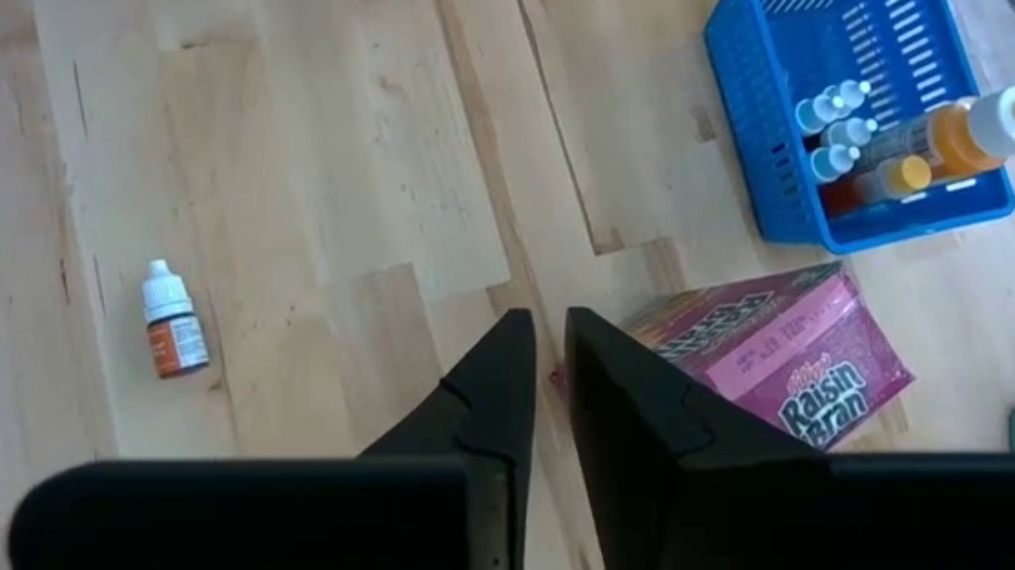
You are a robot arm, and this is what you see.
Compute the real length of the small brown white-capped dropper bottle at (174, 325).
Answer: 5.0 cm.
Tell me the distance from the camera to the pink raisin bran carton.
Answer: 17.0 cm.
